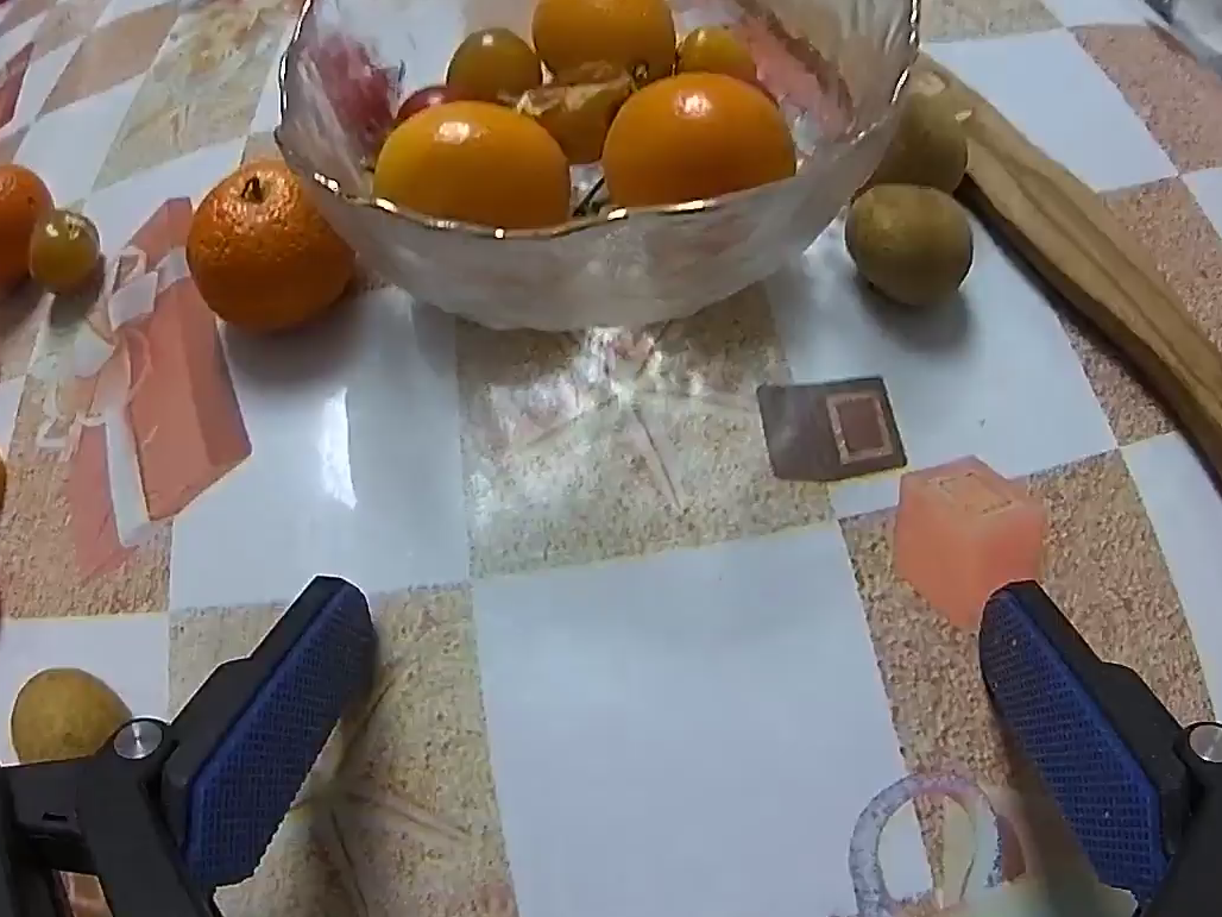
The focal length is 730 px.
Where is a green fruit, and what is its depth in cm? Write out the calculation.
Location: (912, 244)
Edge pixels: (909, 184), (909, 305)
Size in pixels = 305 - 184 = 121 px
Real size ~ 2.3 cm
Depth = focal length * real size / size in pixels = 730 * 2.3 / 121 = 13.9 cm
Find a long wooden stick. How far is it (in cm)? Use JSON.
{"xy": [1096, 250], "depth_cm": 13.9}
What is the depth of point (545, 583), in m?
0.115
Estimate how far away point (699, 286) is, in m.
0.116
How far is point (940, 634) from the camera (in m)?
0.110
